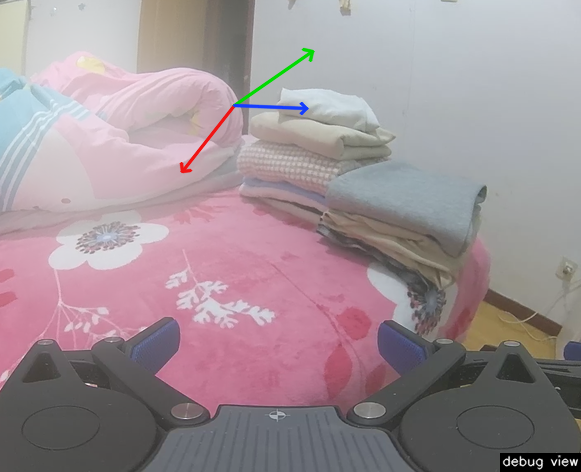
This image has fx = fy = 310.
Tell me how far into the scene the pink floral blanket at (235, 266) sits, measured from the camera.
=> The camera is 0.464 meters from the pink floral blanket at (235, 266).
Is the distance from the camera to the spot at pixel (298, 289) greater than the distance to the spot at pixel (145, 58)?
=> No
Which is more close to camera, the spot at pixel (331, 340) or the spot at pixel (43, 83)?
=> The closer one is the spot at pixel (331, 340).
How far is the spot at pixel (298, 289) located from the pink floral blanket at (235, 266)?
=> Approximately 0.107 meters.
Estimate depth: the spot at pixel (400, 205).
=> I'd say 0.424 meters.
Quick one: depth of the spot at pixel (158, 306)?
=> It's 0.363 meters away.
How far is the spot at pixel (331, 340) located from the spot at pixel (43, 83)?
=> I'd say 0.915 meters.
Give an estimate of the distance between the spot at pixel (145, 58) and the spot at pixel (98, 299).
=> Just about 2.428 meters.
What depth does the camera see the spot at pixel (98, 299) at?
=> It's 0.361 meters away.
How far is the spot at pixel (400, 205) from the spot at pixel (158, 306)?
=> Looks like 0.359 meters.
